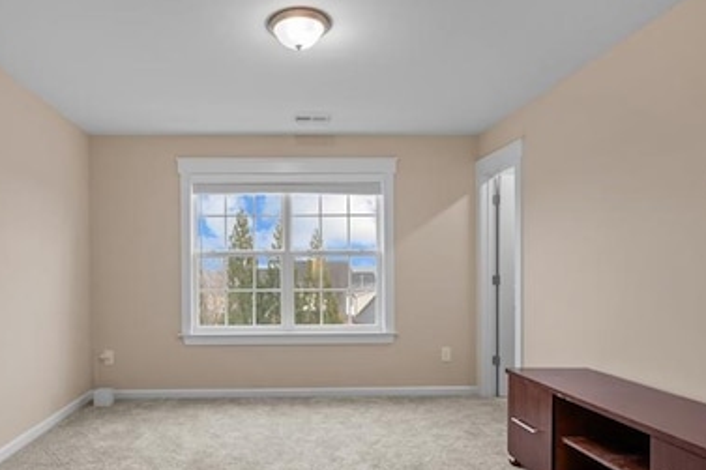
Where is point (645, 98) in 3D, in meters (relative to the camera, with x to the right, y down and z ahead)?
(1.50, -0.70, 3.08)

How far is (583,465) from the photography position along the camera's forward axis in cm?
286

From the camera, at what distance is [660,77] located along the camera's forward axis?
9.76ft

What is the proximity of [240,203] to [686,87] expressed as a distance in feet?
11.3

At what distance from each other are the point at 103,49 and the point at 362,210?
2.80 m

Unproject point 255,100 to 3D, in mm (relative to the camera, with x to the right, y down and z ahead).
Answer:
(-747, -989, 3940)

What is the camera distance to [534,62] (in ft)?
11.5

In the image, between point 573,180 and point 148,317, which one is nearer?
point 573,180

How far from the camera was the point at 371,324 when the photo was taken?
5103mm

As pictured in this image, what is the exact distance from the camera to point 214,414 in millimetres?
4097

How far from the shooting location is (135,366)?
4.58 meters

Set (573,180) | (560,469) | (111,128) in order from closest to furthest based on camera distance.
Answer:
(560,469) → (573,180) → (111,128)

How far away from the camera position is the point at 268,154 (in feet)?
16.1

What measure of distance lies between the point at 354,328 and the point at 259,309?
934 millimetres

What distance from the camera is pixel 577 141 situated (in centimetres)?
367

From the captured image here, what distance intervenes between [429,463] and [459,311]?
2.12 meters

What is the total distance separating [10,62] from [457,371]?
4.36 metres

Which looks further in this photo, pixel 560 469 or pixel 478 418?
pixel 478 418

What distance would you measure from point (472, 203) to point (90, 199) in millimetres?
3568

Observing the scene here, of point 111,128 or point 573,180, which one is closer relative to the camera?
point 573,180

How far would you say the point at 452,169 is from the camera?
5216 millimetres

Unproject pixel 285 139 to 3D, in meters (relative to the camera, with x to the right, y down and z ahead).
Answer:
(-0.66, -0.87, 4.94)

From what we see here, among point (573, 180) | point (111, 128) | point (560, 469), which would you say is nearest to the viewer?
point (560, 469)
